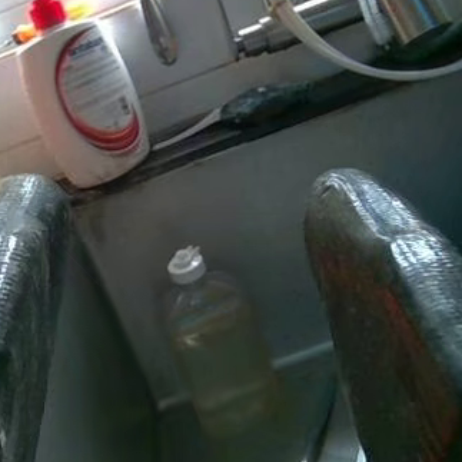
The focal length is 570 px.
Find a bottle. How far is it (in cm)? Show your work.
Pixel: (215, 345)
Edge pixels: (176, 353), (255, 323)
Size in the image = sqrt((255 - 176)**2 + (353 - 323)**2) = 85 px
Actual size ~ 7.1 cm
Depth = focal length * actual size / size in the image = 570 * 7.1 / 85 = 47.6 cm
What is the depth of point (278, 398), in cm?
48.6
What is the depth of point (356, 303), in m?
0.079
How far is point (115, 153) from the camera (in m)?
0.476
